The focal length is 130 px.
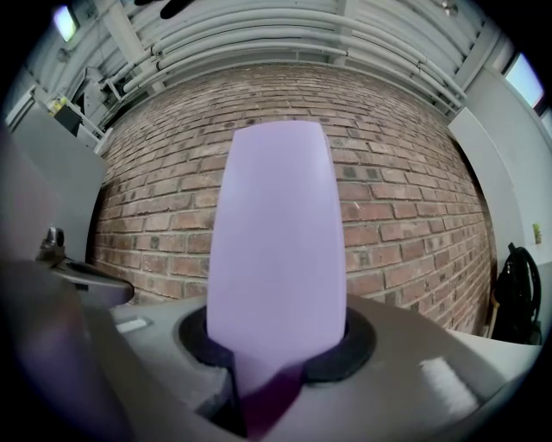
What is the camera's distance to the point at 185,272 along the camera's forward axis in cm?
26.8

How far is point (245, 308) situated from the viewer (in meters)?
0.057

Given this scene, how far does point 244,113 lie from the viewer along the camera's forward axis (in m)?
0.417

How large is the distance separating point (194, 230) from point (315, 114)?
569mm

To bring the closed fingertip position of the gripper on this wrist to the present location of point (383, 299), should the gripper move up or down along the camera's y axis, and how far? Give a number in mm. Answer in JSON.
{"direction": "down", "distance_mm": 144}

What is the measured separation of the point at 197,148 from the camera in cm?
37.6

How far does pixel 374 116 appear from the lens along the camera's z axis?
41.9cm

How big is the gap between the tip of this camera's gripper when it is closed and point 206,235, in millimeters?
245

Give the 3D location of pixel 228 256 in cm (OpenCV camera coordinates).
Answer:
(-2.4, 1.9, 6.4)

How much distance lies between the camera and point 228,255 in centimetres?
6.4

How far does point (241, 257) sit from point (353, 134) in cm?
53.7

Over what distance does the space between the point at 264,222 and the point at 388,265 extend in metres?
0.366

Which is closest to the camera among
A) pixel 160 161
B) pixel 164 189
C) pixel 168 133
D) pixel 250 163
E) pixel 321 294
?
pixel 321 294

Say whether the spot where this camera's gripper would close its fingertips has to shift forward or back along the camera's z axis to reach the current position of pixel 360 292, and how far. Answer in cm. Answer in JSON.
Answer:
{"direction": "forward", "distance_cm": 13.9}

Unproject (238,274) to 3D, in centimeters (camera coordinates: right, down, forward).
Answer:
(-1.9, 2.8, 6.2)

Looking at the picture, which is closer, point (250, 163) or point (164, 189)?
point (250, 163)

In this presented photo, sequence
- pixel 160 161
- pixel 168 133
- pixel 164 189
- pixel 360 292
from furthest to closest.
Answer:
pixel 168 133, pixel 160 161, pixel 164 189, pixel 360 292

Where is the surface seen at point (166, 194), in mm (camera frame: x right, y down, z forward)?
(-342, -79, 332)

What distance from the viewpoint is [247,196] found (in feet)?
0.236

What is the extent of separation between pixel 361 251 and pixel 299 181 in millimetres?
294

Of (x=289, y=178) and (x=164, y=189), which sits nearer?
(x=289, y=178)

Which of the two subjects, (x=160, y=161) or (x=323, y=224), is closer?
(x=323, y=224)

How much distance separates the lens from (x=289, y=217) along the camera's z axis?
65mm

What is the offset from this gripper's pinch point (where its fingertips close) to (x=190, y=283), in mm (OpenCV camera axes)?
(-198, 100, 154)

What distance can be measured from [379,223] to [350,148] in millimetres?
248

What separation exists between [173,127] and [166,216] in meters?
0.457

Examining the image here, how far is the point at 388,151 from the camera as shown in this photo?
0.355 metres
